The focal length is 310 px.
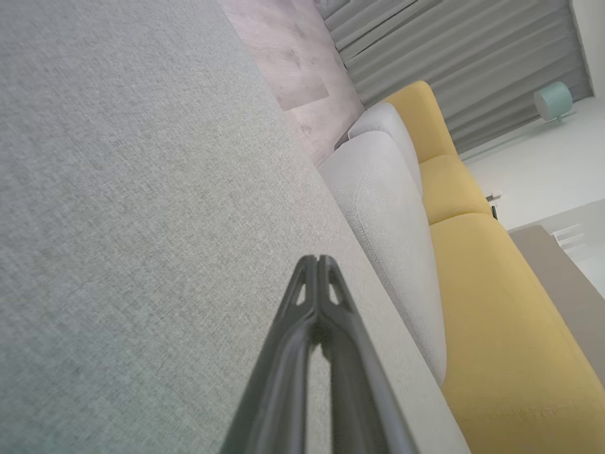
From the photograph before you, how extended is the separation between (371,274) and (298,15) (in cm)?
245.0

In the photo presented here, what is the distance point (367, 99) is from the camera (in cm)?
338.1

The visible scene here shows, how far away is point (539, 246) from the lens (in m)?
1.528

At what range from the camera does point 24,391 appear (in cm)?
9.2

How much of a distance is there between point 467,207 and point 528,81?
231.0cm

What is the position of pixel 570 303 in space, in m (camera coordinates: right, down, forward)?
(1.081, 0.308, 1.157)

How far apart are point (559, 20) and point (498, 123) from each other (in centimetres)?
99.3

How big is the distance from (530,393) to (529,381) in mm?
28

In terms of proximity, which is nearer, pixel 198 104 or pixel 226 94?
pixel 198 104

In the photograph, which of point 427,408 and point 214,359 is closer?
point 214,359

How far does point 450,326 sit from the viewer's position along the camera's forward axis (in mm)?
962

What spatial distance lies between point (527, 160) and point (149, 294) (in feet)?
9.826

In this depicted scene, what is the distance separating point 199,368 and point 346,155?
3.277 ft

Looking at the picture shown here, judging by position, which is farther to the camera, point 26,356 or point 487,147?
point 487,147

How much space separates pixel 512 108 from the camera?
10.063 feet

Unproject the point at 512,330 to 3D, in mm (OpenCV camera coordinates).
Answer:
(606, 300, 843)

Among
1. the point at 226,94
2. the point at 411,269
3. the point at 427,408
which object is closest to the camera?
the point at 226,94

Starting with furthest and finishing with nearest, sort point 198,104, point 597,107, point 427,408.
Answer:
point 597,107
point 427,408
point 198,104

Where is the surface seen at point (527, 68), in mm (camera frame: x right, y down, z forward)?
(2187, -1546, 2893)

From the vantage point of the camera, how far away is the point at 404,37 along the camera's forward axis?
10.018ft

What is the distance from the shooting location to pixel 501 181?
2304 millimetres

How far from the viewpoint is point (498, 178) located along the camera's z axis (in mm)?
2394

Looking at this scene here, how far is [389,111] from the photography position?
209.4cm
